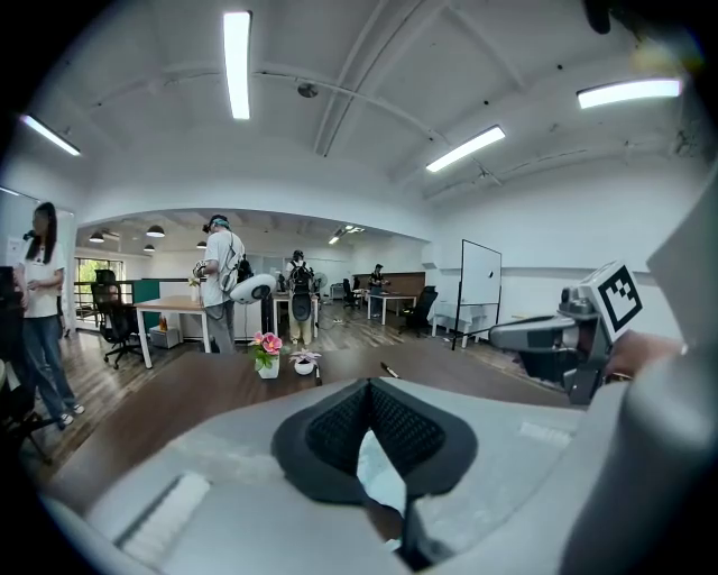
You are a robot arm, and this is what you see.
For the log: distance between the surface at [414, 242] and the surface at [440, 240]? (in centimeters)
95.3 cm
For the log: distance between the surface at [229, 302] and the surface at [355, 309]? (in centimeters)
409.5 cm
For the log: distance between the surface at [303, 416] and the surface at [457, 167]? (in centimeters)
352.4 cm
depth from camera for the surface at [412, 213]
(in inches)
130.0 in
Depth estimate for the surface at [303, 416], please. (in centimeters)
6.0 cm
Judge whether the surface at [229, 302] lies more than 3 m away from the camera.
no
